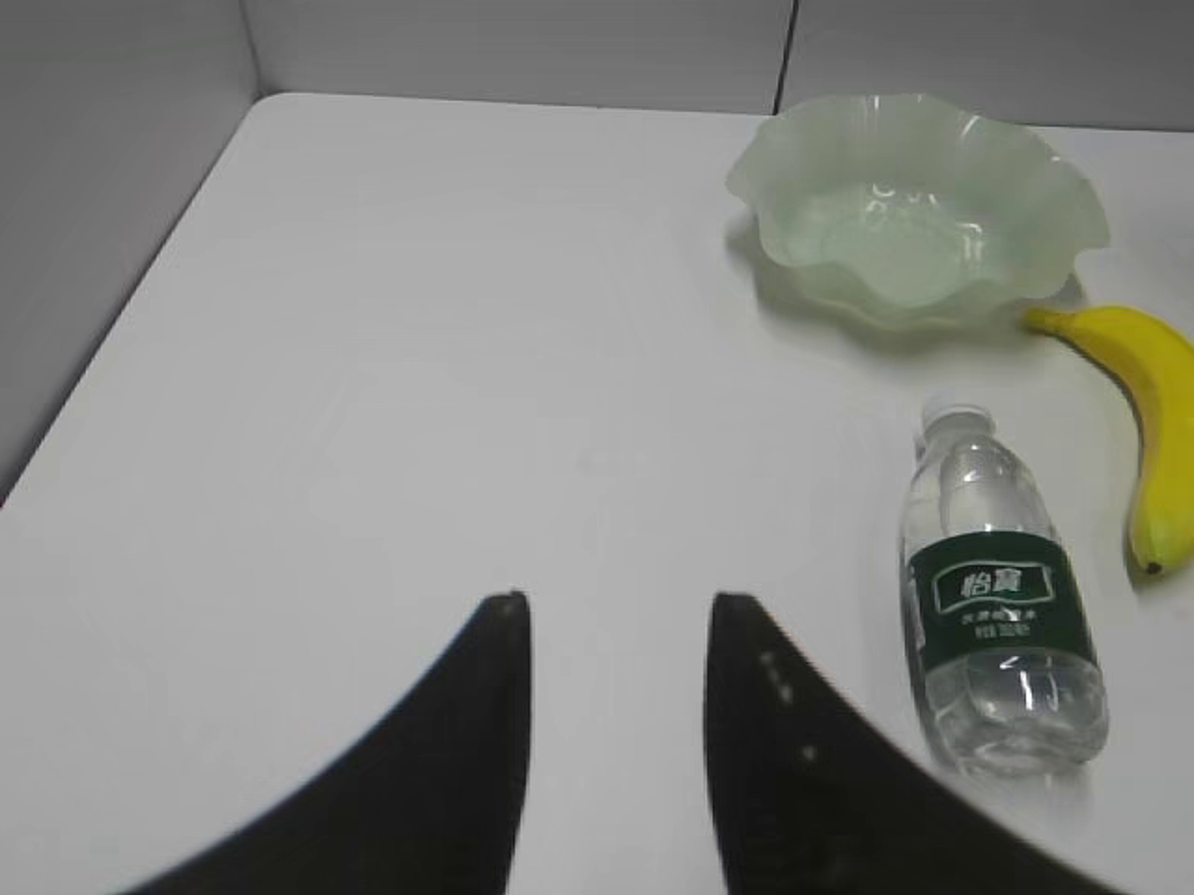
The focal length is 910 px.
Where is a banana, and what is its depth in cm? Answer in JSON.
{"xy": [1129, 344], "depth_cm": 49.6}
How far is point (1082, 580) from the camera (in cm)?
42.2
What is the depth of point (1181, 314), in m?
0.551
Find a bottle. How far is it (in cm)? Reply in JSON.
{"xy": [997, 619], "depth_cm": 35.2}
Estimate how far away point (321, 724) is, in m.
0.366
